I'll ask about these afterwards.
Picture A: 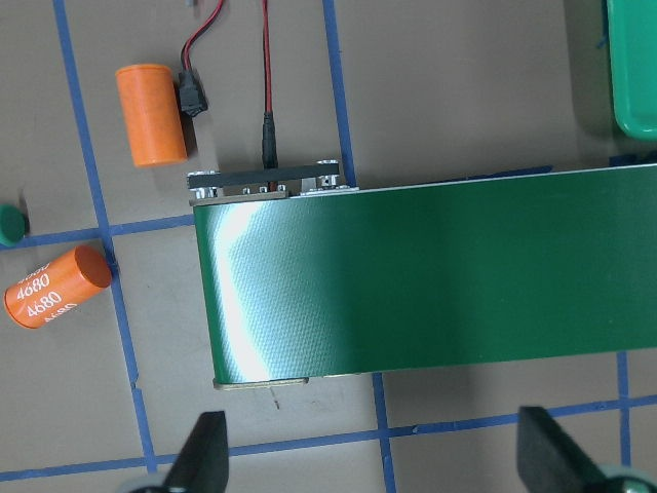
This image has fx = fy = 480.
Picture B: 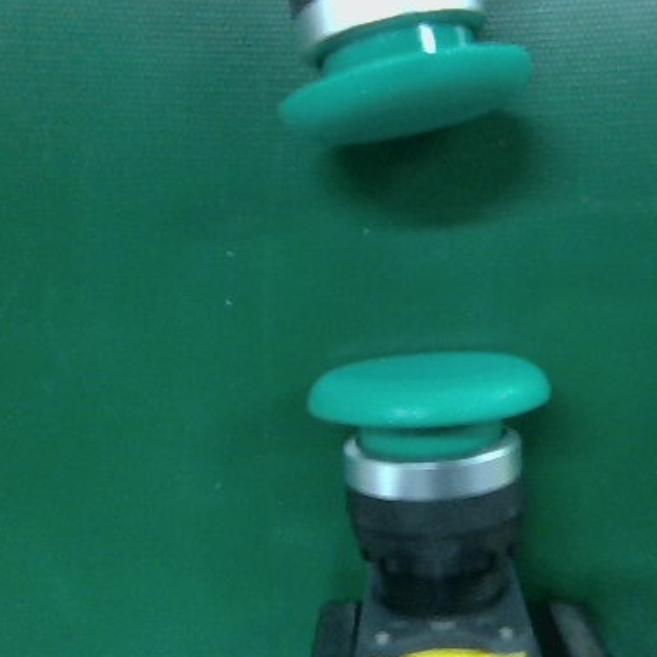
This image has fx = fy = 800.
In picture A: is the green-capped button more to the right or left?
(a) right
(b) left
(b) left
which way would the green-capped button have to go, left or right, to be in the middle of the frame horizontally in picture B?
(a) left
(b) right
(a) left
